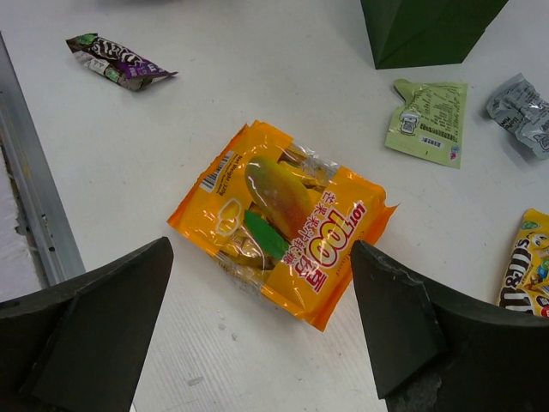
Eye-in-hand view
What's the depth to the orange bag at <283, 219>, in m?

0.282 m

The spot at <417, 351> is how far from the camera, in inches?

3.3 in

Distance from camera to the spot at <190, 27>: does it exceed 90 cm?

No

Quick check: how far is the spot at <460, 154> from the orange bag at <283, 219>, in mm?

231 mm

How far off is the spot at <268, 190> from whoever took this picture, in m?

0.291 m

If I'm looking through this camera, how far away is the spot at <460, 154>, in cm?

37.3 cm

